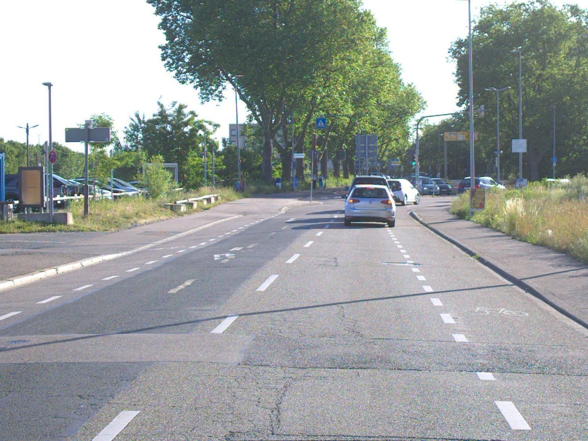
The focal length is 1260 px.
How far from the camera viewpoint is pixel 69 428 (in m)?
7.62

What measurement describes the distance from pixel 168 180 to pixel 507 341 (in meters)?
53.9

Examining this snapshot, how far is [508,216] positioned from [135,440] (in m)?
33.1

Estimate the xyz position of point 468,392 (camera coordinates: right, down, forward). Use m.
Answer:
(1.25, 1.23, 9.04)

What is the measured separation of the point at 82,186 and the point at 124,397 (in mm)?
40050

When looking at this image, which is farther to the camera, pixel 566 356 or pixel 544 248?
pixel 544 248

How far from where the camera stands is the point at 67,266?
22690 mm

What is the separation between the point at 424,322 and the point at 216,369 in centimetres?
387

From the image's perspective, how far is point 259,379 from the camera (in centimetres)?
946

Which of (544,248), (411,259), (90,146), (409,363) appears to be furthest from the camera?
(90,146)

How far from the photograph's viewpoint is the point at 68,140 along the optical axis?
39.7 metres

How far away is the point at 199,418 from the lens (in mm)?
7955

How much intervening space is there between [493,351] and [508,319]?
2624 mm

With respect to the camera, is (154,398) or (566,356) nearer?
(154,398)

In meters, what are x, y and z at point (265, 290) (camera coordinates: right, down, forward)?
(-0.37, 0.89, 16.08)

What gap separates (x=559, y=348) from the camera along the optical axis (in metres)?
11.5

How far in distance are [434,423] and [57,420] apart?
7.76ft

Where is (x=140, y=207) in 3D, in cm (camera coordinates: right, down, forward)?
(-576, -47, 4733)

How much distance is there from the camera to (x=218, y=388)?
908cm

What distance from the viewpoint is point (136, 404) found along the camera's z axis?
8.41 m

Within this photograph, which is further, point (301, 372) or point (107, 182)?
point (107, 182)

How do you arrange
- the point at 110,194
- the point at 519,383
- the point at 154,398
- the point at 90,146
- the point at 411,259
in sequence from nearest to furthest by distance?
the point at 154,398
the point at 519,383
the point at 411,259
the point at 110,194
the point at 90,146

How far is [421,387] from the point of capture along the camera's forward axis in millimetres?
9171
